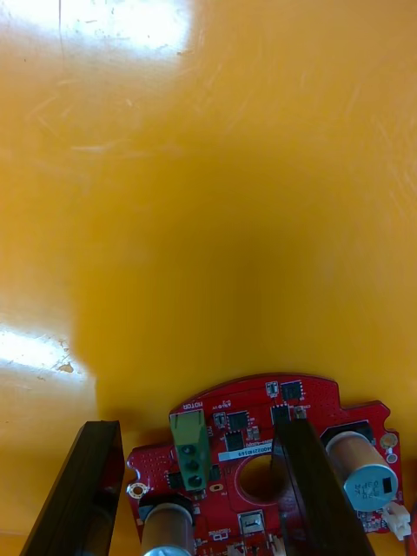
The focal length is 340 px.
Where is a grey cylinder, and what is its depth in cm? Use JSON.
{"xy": [165, 530], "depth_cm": 10.2}
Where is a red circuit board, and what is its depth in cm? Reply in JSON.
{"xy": [216, 514], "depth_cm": 11.4}
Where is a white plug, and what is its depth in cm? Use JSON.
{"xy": [399, 519], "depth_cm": 11.0}
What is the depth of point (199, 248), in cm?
9.2
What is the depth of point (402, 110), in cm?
8.3
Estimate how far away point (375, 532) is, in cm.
12.2
